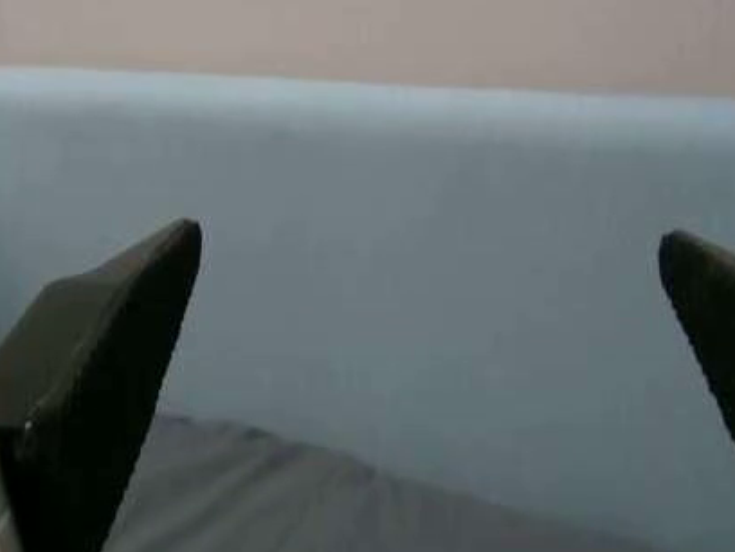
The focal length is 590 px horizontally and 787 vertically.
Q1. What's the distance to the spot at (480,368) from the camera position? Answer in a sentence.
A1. In camera coordinates, the spot at (480,368) has a depth of 0.722 meters.

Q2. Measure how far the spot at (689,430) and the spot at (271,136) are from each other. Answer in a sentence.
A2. The direct distance between the spot at (689,430) and the spot at (271,136) works out to 0.571 meters.

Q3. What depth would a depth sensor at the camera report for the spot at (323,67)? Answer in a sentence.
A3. Seen from the camera, the spot at (323,67) lies at a depth of 0.868 meters.

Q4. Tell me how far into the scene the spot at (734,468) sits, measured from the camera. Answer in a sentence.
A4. From where the picture was taken, the spot at (734,468) is about 0.638 meters away.

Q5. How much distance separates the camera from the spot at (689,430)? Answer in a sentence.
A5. The z-distance from the camera to the spot at (689,430) is 0.650 meters.

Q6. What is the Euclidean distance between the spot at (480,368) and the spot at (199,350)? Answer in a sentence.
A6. The segment joining the spot at (480,368) and the spot at (199,350) has a length of 0.410 meters.

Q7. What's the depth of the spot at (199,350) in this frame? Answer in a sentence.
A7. The photo places the spot at (199,350) at a depth of 0.862 meters.

